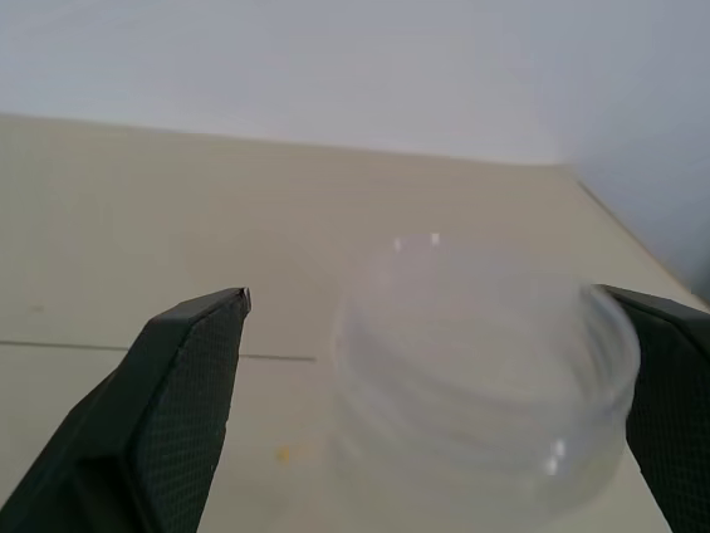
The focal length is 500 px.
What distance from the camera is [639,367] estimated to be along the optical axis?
0.078 metres

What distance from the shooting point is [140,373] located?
6.5 cm

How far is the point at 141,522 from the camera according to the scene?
6.1 cm

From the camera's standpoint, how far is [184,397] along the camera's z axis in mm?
69

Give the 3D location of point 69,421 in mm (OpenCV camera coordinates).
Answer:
(-34, 19, 59)

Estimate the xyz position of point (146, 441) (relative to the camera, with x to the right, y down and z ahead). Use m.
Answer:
(-0.025, 0.021, 0.059)

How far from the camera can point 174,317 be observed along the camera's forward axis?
0.076 meters

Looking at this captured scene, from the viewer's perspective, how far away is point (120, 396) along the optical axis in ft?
0.202

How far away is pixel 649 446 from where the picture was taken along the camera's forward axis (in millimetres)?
76

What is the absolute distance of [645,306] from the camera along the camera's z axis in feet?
0.260

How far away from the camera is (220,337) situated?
0.274 ft

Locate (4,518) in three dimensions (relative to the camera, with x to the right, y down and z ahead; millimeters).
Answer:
(-38, 28, 54)
